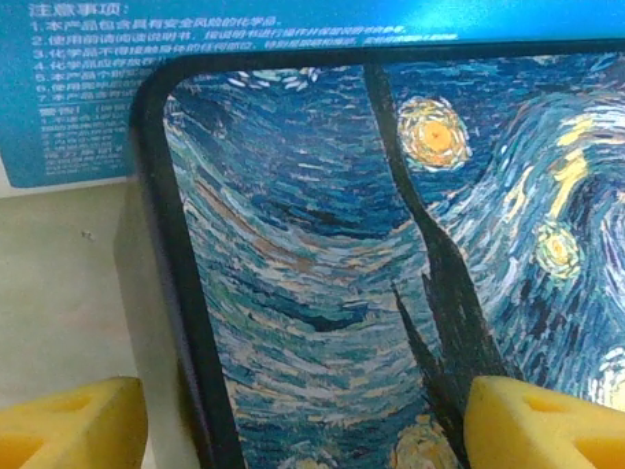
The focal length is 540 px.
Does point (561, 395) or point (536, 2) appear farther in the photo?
point (536, 2)

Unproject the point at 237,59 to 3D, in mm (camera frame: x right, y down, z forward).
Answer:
(-14, -33, 100)

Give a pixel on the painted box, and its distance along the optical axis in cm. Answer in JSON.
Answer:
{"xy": [313, 272], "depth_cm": 9.3}

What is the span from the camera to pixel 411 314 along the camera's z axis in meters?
0.098

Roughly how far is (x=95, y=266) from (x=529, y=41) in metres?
0.134

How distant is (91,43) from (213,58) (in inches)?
0.86

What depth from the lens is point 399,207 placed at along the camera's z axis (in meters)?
0.103

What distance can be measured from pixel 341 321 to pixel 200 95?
47 millimetres

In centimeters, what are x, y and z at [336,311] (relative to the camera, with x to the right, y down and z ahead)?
(0.4, 1.3, 9.3)

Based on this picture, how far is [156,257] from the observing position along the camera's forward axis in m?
0.087

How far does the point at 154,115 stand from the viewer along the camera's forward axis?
0.092 m

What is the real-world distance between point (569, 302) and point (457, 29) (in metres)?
0.063

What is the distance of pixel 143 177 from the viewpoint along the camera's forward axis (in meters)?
0.090

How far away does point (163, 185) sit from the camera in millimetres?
89

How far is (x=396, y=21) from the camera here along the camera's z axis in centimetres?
10.7

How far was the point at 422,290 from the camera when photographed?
0.328ft

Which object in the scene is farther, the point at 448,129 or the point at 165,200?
the point at 448,129
